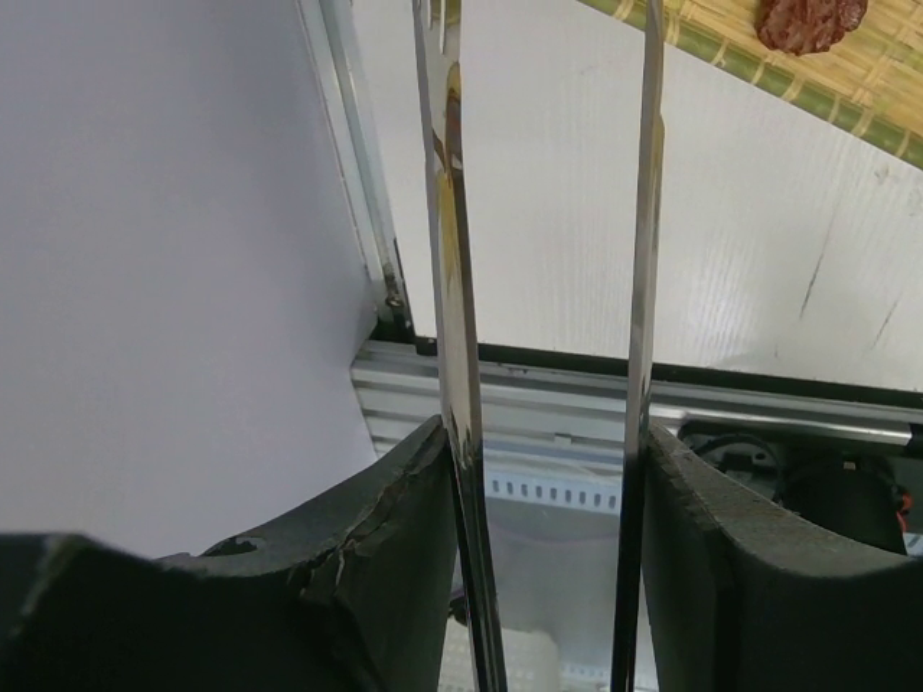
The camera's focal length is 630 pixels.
I want to know the distance between the gripper fingertips and the food.
160 mm.
